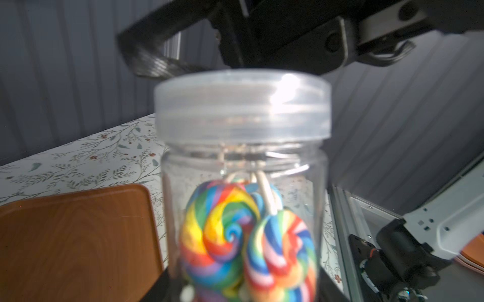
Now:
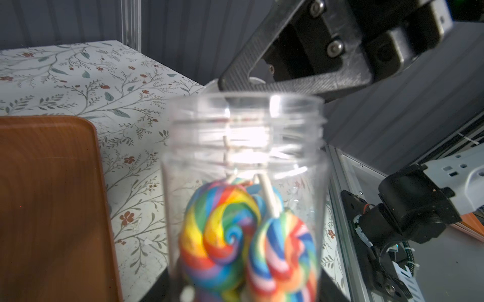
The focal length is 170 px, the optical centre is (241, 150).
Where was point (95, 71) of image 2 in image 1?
[145, 142]
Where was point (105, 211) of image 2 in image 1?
[159, 258]
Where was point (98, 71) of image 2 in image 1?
[147, 141]
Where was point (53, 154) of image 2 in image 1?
[124, 213]
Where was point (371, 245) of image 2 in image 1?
[377, 291]
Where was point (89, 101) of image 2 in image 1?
[143, 168]
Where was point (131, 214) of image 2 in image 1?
hidden
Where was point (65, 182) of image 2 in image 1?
[132, 235]
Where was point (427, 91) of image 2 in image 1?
[419, 139]
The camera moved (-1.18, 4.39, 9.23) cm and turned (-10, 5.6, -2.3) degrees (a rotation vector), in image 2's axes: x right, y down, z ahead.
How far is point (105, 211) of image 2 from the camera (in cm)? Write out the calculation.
In image 1: (159, 258)
Lens distortion: small, but non-square pixels can throw off triangulation
Depth ≈ 19.4 cm
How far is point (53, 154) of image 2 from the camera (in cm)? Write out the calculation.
In image 1: (124, 213)
Lens distortion: small
Corrected for the turn = (124, 213) rotated by (10, -5.6, 2.3) degrees = (102, 179)
Disparity in x = 102 − 53 = 49 px
Pixels from centre = 102 − 241 = -139 px
Depth = (focal length × move right − pixels from centre × move ahead) ÷ disparity = (170 × (-1.18) − (-139) × 9.23) ÷ 49 = (-200.6 − (-1282.97)) ÷ 49 = 1082.37 ÷ 49 = 22.1 cm
